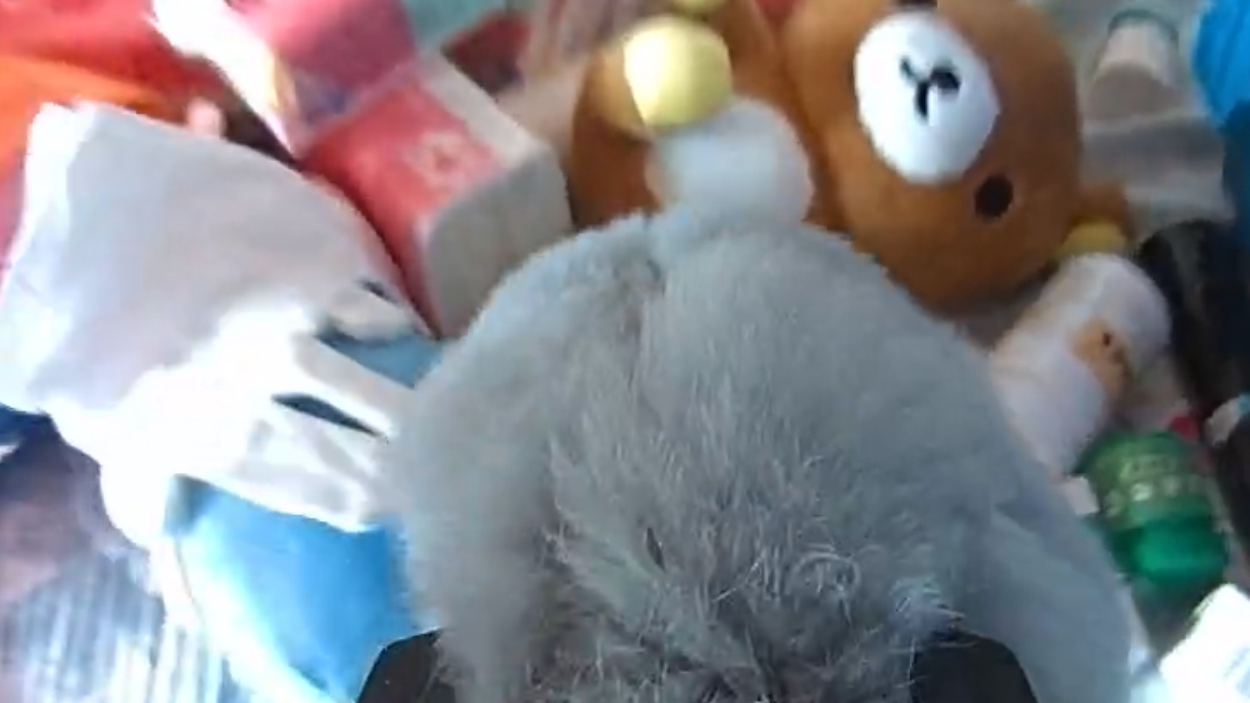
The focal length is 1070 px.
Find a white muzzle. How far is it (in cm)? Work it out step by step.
Position in the image: (926, 130)
Edge pixels: (866, 33), (976, 157)
Size in pixels = √((976 − 866)² + (157 − 33)²) = 166 px
True size ≈ 4.7 cm
Distance from the camera = focal length × true size / size in pixels = 1070 × 4.7 / 166 = 30.3 cm
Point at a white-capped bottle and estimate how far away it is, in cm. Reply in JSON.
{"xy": [1081, 354], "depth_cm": 29.4}
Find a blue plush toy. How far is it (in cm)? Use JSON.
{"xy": [287, 579], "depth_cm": 20.7}
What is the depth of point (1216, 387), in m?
0.30
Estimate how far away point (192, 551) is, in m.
0.22
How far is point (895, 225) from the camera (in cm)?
30.5
